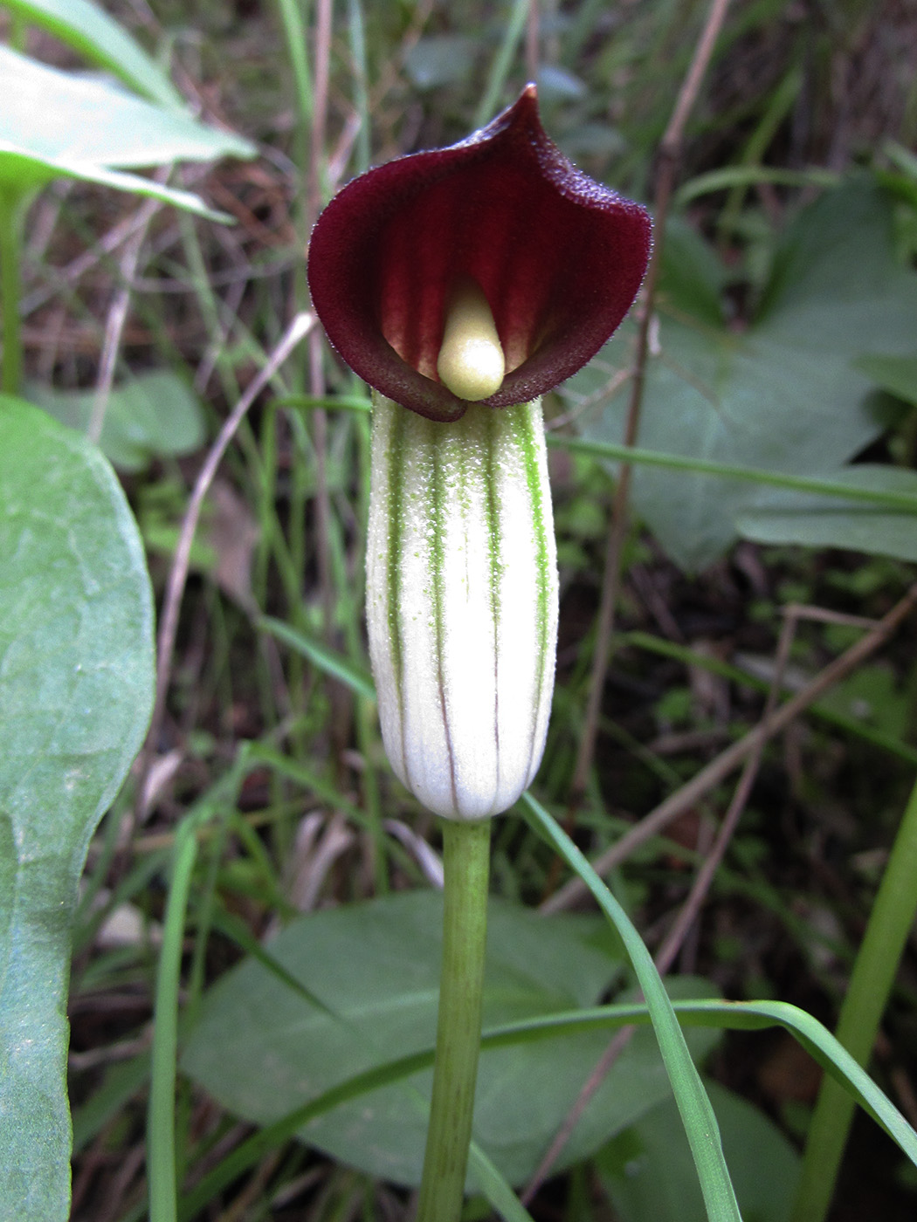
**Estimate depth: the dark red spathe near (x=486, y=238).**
12.2 cm

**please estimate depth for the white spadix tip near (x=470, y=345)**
11.8 cm

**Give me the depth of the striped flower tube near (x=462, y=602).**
12.3 cm

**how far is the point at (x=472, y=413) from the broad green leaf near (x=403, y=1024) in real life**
10.8 cm

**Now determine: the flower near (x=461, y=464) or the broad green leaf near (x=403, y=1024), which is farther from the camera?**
The broad green leaf

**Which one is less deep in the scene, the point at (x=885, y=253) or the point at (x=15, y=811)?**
The point at (x=15, y=811)

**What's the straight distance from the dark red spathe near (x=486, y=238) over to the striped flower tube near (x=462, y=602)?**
3.4 cm

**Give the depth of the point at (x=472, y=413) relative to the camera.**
12.5 cm

